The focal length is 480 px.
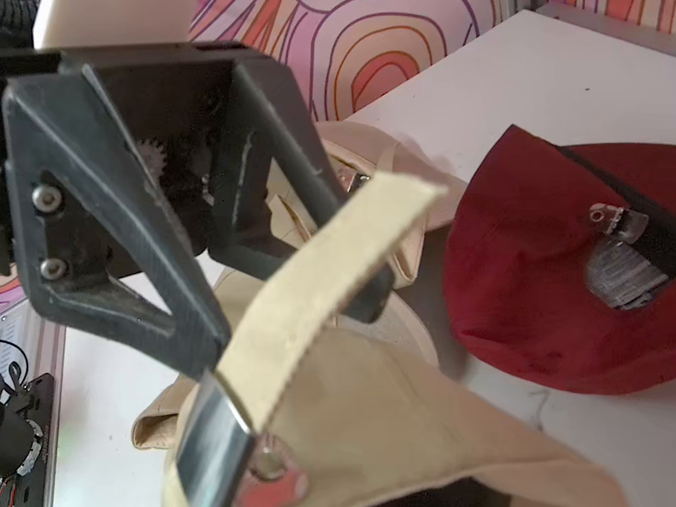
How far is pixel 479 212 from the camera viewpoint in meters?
0.420

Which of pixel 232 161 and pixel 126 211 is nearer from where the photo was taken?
pixel 126 211

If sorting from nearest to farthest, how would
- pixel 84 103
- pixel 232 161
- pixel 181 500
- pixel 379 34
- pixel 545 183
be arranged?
pixel 181 500 → pixel 84 103 → pixel 232 161 → pixel 545 183 → pixel 379 34

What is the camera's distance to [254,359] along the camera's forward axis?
0.295 feet

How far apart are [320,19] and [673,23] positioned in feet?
1.143

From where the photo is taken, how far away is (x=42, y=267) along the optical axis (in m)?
0.119

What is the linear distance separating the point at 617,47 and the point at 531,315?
339 mm

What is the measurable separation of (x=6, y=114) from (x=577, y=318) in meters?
0.376

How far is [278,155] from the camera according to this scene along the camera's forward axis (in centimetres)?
14.8

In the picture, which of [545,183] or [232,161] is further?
[545,183]

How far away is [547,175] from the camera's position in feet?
1.344

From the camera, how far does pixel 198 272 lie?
4.07 inches

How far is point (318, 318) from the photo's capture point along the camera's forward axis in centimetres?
8.7

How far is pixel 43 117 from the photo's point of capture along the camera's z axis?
0.102 m

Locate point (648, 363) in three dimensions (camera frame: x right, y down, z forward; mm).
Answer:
(154, 56, 315)

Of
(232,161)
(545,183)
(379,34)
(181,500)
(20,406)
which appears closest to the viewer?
(181,500)

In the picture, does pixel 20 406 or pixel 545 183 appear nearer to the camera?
pixel 545 183

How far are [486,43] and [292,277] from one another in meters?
0.666

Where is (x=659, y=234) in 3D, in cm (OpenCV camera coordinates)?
(19.7, -1.0, 39.6)

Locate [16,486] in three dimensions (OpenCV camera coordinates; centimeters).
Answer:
(-33.4, 23.3, 42.0)

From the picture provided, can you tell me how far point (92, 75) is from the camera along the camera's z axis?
11.0 centimetres

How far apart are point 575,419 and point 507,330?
0.063 m

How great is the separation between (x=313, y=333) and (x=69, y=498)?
46.5 cm
